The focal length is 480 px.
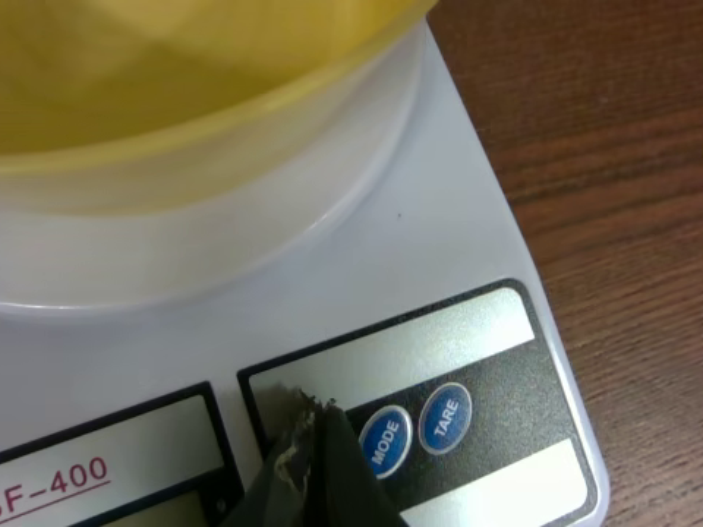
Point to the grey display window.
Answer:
(169, 511)

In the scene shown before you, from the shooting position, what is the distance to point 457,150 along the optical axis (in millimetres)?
119

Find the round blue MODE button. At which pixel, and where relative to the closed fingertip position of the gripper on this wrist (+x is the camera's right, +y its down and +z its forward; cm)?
(384, 434), offset (1.3, 0.2, 0.6)

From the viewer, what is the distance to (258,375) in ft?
0.320

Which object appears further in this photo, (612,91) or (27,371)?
(612,91)

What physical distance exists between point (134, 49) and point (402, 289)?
0.241 feet

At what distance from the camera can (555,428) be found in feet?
0.360

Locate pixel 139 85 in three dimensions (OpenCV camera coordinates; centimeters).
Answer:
(-4.1, -3.4, 8.9)

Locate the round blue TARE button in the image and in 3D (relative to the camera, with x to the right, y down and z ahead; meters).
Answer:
(444, 417), at (0.020, 0.034, 0.104)

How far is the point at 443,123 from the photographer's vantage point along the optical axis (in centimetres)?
11.9

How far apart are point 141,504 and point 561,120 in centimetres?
15.6

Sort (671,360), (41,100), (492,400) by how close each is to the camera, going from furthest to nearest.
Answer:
1. (671,360)
2. (492,400)
3. (41,100)

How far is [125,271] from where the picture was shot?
8.6 centimetres

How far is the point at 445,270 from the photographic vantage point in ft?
0.362

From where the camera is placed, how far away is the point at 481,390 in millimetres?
107

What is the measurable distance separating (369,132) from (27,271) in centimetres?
7.2

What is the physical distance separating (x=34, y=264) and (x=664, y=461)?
159 mm

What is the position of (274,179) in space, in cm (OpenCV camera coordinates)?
(-1.5, -1.7, 9.5)

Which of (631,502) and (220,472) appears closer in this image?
(220,472)

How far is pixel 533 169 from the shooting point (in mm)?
148
